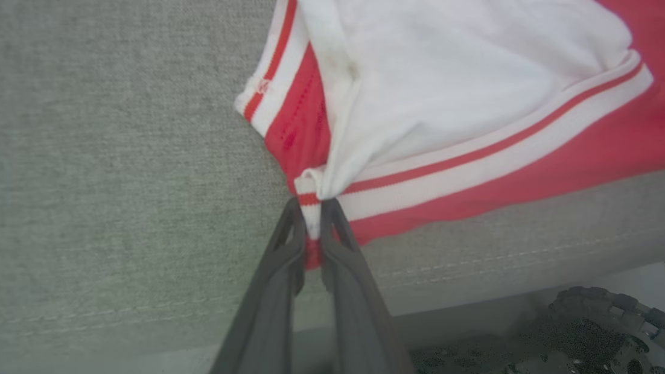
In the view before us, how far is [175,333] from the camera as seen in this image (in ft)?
0.380

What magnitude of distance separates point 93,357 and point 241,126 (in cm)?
10.8

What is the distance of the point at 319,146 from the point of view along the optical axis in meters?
0.107

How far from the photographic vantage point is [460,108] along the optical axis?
11.3 cm

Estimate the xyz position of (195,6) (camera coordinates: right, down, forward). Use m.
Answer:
(-0.050, -0.066, 0.104)

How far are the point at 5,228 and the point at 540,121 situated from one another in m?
0.204

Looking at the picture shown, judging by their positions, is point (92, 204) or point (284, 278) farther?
point (92, 204)

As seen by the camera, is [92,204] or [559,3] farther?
[559,3]

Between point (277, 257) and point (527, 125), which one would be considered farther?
point (527, 125)

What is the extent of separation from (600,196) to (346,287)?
0.527 feet

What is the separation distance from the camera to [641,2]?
5.22 inches

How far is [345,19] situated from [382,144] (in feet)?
0.154

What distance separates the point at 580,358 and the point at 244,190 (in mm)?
515

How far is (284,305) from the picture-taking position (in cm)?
6.7

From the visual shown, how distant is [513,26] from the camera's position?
4.57 inches

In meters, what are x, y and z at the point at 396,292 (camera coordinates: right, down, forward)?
(0.030, 0.049, 0.138)

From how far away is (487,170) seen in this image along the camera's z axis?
119mm

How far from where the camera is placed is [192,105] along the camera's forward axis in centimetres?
10.3

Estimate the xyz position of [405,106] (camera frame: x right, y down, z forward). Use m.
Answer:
(0.027, -0.030, 0.109)

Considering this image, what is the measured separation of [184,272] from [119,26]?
92 millimetres

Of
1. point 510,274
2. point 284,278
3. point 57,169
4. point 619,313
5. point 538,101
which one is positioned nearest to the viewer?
point 284,278

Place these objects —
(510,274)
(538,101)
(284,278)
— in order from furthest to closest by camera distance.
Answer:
(510,274), (538,101), (284,278)

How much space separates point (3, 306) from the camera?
0.098 metres
